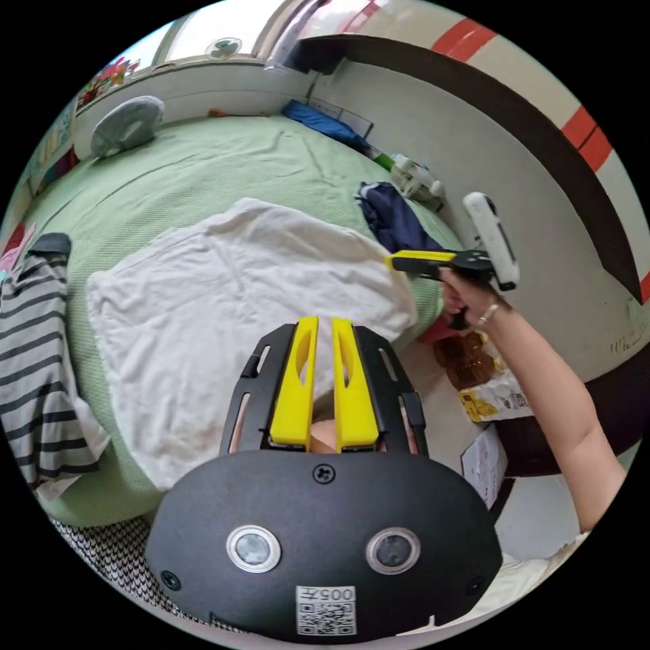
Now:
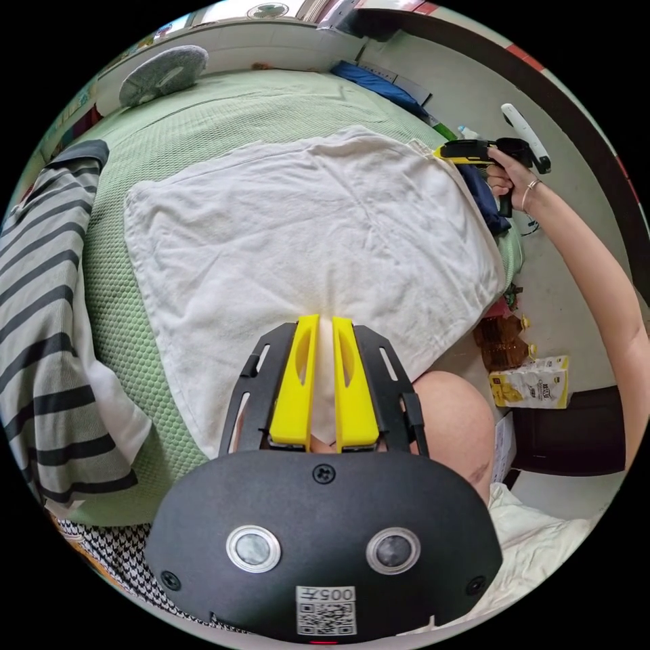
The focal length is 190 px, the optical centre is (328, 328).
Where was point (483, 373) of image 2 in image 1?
[452, 392]
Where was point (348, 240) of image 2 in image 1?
[220, 312]
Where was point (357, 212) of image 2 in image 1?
[232, 286]
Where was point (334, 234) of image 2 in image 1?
[211, 310]
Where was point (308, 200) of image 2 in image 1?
[196, 282]
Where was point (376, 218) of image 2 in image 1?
[249, 287]
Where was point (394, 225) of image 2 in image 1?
[266, 289]
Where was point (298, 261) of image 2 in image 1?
[184, 335]
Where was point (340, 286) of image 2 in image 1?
[210, 352]
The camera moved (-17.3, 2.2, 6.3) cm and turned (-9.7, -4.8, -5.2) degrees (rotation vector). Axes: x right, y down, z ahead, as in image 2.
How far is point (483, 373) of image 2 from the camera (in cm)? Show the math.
Match in image 1: (452, 392)
Lens distortion: too large to triangulate
Estimated depth ≈ 108.0 cm
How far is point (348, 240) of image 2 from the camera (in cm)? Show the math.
Match in image 1: (220, 312)
Lens distortion: too large to triangulate
Estimated depth ≈ 22.5 cm
